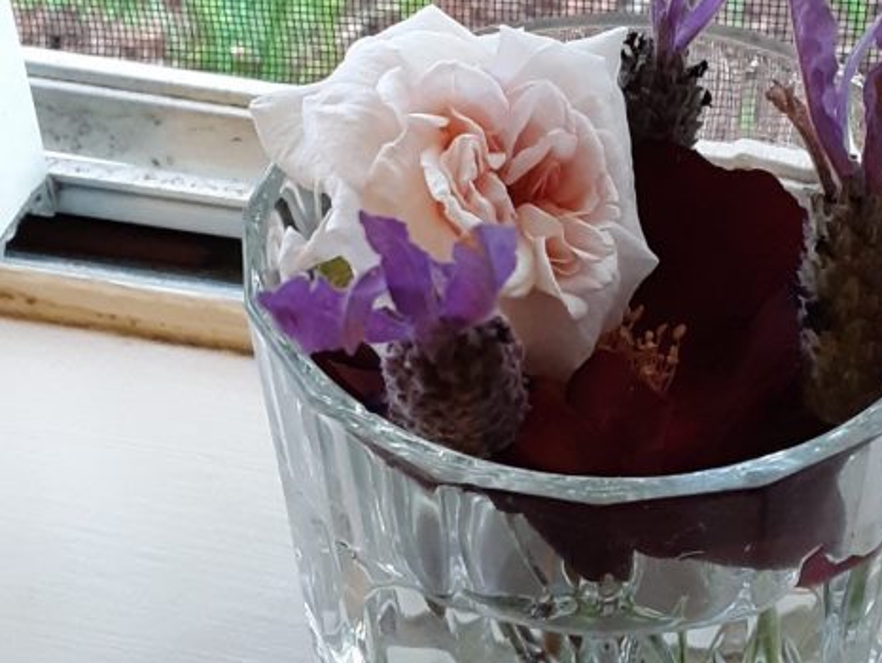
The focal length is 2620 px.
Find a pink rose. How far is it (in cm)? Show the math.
Pixel: (479, 167)
Opposite edges: (264, 95), (653, 258)
Size in pixels = √((653 − 264)² + (258 − 95)²) = 422 px
Real size ≈ 4.5 cm
Distance = focal length × real size / size in pixels = 2620 × 4.5 / 422 = 27.9 cm
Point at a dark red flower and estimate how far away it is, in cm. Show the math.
Pixel: (689, 385)
Opposite edges: (655, 555), (735, 169)
Size in pixels = √((735 − 655)² + (555 − 169)²) = 394 px
Real size ≈ 4.4 cm
Distance = focal length × real size / size in pixels = 2620 × 4.4 / 394 = 29.3 cm
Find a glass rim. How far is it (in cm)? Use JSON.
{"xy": [631, 485], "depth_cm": 27.2}
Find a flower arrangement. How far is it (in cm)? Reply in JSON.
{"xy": [614, 442], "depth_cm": 28.3}
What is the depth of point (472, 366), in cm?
26.4
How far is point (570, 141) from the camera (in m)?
0.283
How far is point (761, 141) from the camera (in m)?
0.341
